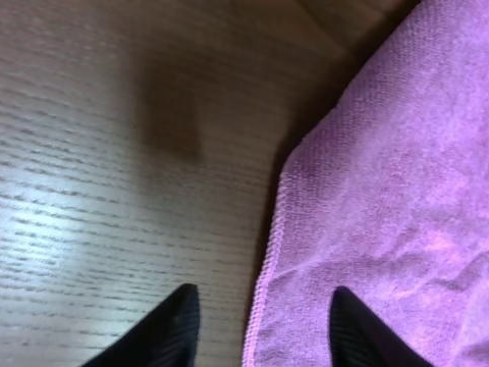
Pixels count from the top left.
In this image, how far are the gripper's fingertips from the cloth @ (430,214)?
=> Around 12.7 cm
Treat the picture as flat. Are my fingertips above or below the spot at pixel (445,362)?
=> Above
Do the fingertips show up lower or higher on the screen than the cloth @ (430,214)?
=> Lower
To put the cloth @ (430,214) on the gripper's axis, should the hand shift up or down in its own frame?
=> Down
